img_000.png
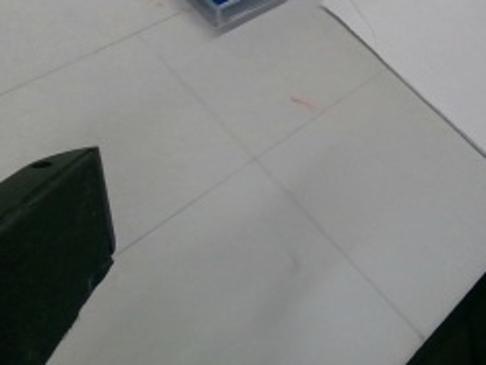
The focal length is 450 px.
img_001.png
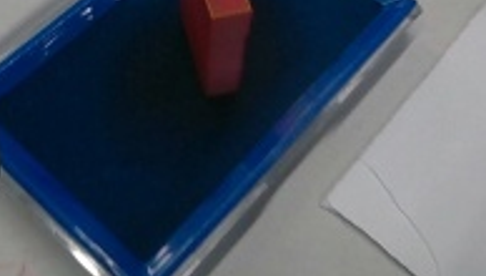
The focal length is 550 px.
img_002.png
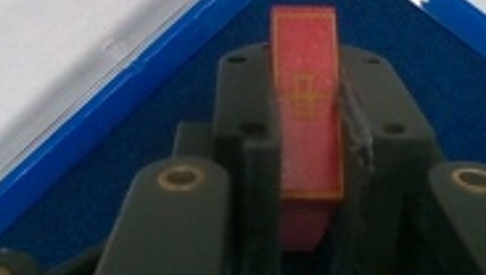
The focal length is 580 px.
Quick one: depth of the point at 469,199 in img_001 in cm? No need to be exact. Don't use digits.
Eighteen centimetres
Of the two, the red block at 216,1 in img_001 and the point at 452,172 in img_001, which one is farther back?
The point at 452,172 in img_001
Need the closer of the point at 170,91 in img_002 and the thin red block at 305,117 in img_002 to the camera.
The thin red block at 305,117 in img_002
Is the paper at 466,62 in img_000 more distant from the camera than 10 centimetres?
Yes
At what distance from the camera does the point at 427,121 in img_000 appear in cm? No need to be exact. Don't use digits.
Twenty-three centimetres
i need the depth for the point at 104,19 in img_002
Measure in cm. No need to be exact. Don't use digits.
Sixteen centimetres
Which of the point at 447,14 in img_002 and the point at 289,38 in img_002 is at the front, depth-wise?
The point at 289,38 in img_002
